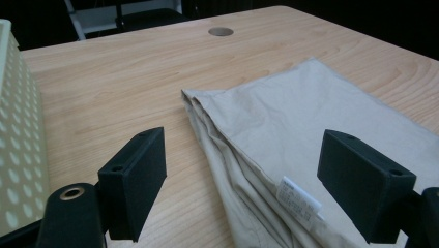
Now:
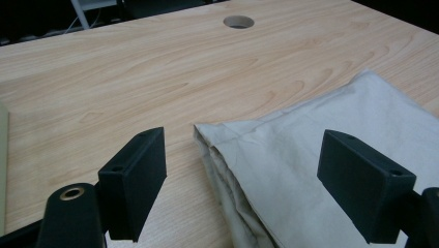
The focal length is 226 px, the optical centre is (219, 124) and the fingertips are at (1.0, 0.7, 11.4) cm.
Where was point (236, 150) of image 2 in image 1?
[210, 101]
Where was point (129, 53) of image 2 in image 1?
[132, 53]
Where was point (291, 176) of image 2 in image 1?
[247, 115]
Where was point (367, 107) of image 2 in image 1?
[306, 79]
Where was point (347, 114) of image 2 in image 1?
[291, 82]
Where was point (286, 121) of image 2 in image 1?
[246, 85]
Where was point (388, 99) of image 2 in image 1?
[323, 74]
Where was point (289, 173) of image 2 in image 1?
[245, 114]
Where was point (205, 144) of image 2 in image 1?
[189, 102]
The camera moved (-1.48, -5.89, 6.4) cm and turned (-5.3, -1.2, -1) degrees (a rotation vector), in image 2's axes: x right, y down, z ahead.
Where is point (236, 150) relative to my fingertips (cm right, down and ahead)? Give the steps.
In image 1: (210, 101)
Lens distortion: small
Corrected for the turn = (210, 101) rotated by (5.3, 1.2, 1) degrees = (215, 80)
Shift in y = 80 − 150 = -70 px
Pixels from centre = 80 − 124 = -44 px
Depth = (focal length × move down − pixels from centre × move ahead) / shift = (226 × (-5.89) − (-44) × 6.4) / (-70) = (-1331.14 − (-281.6)) / (-70) = -1049.54 / (-70) = 15.0 cm
Right of the camera = (x − centre x) × depth / focal length = (236 − 219) × 15.0 / 226 = 1.1 cm
Down from the camera = (y − centre y) × depth / focal length = (150 − 124) × 15.0 / 226 = 1.7 cm
From the fingertips = (right, down, depth) − fingertips = (1.1, 1.7, 15.0) − (1.0, 0.7, 11.4) = (0.1, 1.0, 3.6) cm
Between the fingers? no
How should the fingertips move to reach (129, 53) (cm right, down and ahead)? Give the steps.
In image 1: (132, 53)
Lens distortion: small
Corrected for the turn = (132, 53) rotated by (5.3, 1.2, 1) degrees = (136, 28)
Shift in y = 28 − 53 = -25 px
Pixels from centre = 28 − 124 = -96 px
Depth = (focal length × move down − pixels from centre × move ahead) / shift = (226 × (-5.89) − (-96) × 6.4) / (-25) = (-1331.14 − (-614.4)) / (-25) = -716.74 / (-25) = 28.7 cm
Right of the camera = (x − centre x) × depth / focal length = (129 − 219) × 28.7 / 226 = -11.4 cm
Down from the camera = (y − centre y) × depth / focal length = (53 − 124) × 28.7 / 226 = -9.0 cm
From the fingertips = (right, down, depth) − fingertips = (-11.4, -9.0, 28.7) − (1.0, 0.7, 11.4) = (-12.4, -9.7, 17.3) cm
Between the fingers? no
